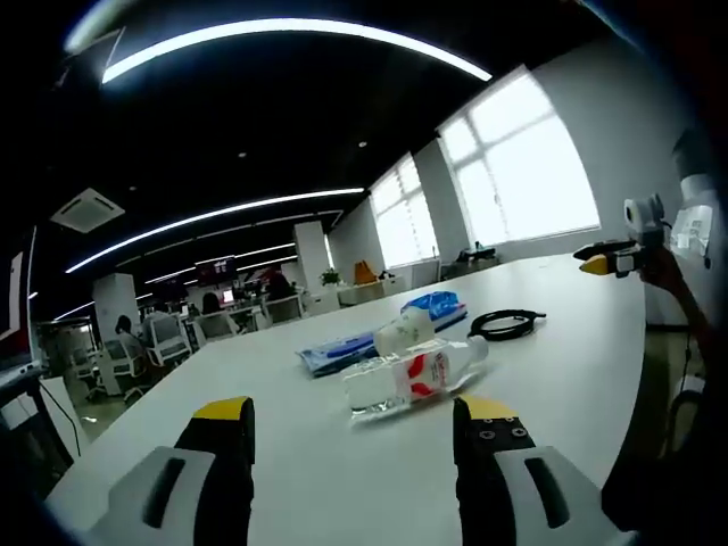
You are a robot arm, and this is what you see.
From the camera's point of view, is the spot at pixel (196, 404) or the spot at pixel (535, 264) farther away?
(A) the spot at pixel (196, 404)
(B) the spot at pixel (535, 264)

B

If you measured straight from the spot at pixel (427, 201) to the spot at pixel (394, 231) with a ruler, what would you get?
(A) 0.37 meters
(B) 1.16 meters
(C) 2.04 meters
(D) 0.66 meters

B

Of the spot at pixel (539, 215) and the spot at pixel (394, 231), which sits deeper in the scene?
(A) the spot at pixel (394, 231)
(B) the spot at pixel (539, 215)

A

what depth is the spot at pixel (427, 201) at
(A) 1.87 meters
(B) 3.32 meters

B

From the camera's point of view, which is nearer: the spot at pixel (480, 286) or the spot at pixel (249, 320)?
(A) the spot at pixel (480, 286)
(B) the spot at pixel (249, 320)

A

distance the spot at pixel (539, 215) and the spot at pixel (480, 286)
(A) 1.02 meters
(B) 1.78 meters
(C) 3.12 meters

B

